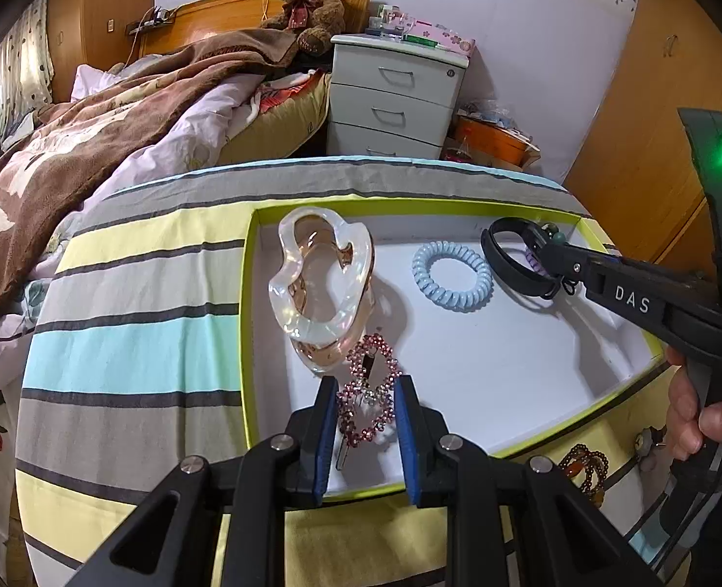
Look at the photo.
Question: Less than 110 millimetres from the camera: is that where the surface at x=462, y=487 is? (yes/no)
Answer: yes

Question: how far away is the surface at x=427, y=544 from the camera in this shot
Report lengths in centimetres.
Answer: 9.6 centimetres

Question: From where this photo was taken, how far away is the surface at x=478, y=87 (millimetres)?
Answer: 973 millimetres

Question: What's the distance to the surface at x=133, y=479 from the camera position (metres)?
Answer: 0.092 metres

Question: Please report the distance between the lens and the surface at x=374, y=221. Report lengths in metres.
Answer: 0.188 metres

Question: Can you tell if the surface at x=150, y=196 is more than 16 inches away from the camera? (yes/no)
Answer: no

